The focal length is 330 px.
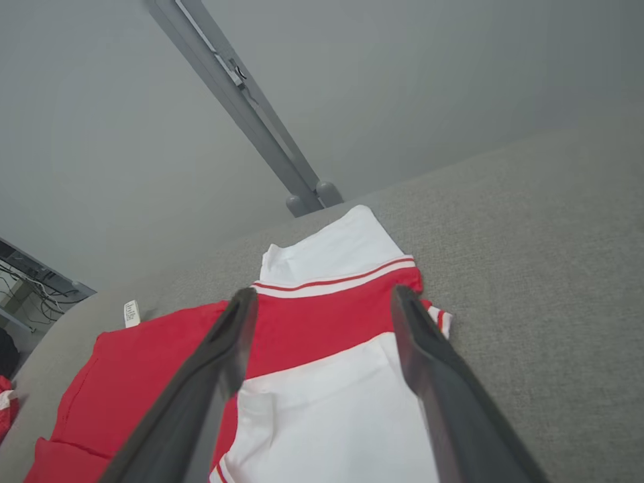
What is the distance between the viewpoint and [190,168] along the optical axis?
678mm

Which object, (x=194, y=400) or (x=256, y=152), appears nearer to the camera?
(x=194, y=400)

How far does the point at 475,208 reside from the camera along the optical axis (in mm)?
303

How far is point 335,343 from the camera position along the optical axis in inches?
9.71

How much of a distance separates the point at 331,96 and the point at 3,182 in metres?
0.855

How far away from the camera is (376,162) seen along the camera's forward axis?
60.4 centimetres

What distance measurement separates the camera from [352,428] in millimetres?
189

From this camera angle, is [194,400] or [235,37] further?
[235,37]

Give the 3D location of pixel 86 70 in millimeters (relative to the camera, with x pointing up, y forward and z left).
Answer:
(294, 576, 405)

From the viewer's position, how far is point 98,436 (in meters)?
0.302

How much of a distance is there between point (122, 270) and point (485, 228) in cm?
101.9

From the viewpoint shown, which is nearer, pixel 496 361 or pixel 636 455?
pixel 636 455

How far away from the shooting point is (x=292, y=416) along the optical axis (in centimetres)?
21.5

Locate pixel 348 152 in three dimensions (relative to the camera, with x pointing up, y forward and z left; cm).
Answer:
(15.8, 60.3, -4.7)

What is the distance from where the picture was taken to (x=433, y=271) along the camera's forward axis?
0.266 metres

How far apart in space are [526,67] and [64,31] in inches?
27.72

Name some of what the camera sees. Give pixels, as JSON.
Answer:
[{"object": "garment", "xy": [160, 362]}]

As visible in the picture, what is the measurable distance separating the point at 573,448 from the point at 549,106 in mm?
493
